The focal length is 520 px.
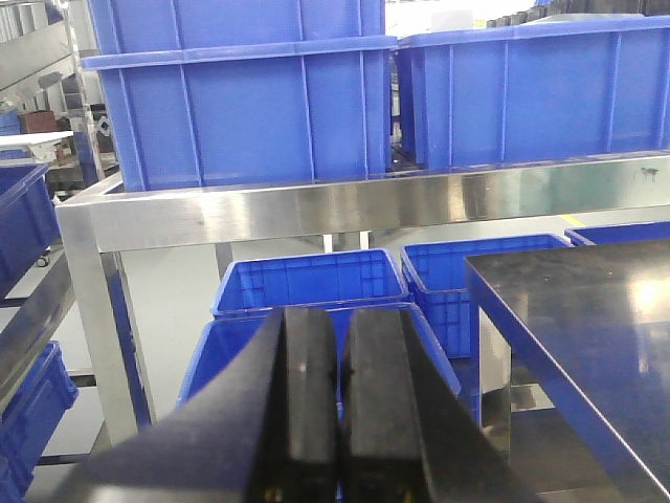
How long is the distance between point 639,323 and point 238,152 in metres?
0.445

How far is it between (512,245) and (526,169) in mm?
749

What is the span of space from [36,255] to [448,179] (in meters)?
0.905

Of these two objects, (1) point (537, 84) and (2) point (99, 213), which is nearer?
(2) point (99, 213)

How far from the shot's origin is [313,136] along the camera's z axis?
61.0 cm

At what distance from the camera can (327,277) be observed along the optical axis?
4.588 feet

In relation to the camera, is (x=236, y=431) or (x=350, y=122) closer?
(x=236, y=431)

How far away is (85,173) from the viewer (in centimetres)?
111.2

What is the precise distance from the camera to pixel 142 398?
668mm

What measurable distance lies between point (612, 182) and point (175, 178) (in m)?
0.510

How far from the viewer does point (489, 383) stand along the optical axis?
599 millimetres

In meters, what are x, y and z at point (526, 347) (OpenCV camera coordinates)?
(0.172, 0.103, 0.443)

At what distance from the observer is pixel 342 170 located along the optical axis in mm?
623

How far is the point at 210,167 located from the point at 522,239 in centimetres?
89.6

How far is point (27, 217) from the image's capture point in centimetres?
107.5

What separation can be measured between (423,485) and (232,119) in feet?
1.879

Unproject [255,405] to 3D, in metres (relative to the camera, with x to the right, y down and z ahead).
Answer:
(-0.010, 0.026, 0.076)

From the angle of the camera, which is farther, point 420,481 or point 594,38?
point 594,38

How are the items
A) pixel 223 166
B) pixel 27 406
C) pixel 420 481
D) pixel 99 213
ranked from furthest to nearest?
pixel 27 406 > pixel 223 166 > pixel 99 213 > pixel 420 481

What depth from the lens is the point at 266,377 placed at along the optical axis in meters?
0.085

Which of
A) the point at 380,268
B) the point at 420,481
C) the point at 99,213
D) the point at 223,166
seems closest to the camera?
the point at 420,481

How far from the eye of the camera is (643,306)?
472 mm

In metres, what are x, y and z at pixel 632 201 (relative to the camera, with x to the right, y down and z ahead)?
(0.359, -0.030, 0.604)
